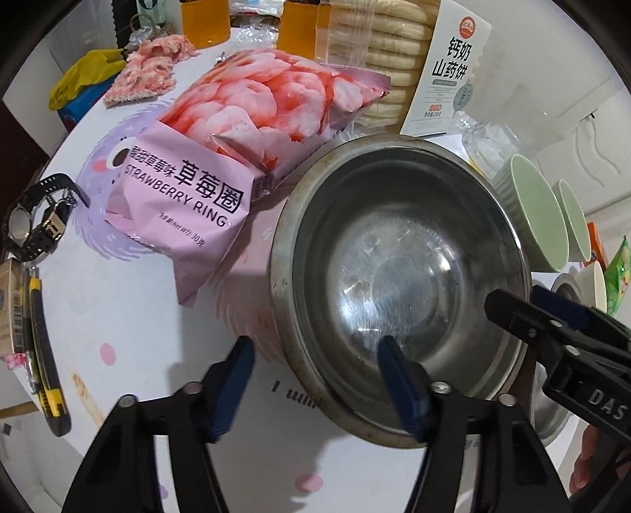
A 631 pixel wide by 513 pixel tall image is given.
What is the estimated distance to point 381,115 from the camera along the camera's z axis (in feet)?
0.523

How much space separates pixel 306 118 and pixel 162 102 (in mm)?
190

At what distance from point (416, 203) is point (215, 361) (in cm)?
17.2

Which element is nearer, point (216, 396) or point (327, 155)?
point (216, 396)

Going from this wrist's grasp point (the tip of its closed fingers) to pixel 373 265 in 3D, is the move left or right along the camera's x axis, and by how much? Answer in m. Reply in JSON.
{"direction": "right", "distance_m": 0.038}

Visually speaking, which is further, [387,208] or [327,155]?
[387,208]

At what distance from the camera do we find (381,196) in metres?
0.149

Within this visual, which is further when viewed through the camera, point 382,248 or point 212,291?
point 382,248

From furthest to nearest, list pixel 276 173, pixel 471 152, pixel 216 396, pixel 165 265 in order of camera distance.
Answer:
pixel 471 152, pixel 165 265, pixel 276 173, pixel 216 396

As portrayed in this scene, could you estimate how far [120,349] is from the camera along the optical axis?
0.400 feet

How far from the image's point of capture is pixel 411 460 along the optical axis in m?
0.143

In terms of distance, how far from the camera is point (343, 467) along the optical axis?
0.134m

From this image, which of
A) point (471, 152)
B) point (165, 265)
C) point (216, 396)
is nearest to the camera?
point (216, 396)

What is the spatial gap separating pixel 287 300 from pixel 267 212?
0.266 ft

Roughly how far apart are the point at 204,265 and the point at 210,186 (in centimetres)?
3.6

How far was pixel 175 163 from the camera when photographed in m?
0.091

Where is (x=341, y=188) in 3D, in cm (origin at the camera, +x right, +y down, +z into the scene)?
(1.4, -4.9, 12.7)

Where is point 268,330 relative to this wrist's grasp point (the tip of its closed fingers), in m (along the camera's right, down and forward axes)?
(-0.029, -0.002, 0.014)

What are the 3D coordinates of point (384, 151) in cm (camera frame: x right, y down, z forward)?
(3.9, -7.3, 12.3)

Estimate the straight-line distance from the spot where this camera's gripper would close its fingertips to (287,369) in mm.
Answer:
30

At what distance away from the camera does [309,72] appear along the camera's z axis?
0.295 ft

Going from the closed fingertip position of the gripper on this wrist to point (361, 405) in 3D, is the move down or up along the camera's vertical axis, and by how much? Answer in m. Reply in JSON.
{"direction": "down", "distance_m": 0.026}

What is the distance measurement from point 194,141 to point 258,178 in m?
0.036

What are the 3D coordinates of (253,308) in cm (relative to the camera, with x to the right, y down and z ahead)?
(-3.9, 1.9, 14.5)

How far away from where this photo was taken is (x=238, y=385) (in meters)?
0.086

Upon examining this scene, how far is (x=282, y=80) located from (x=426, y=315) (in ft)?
0.568

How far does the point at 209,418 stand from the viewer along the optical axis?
62 mm
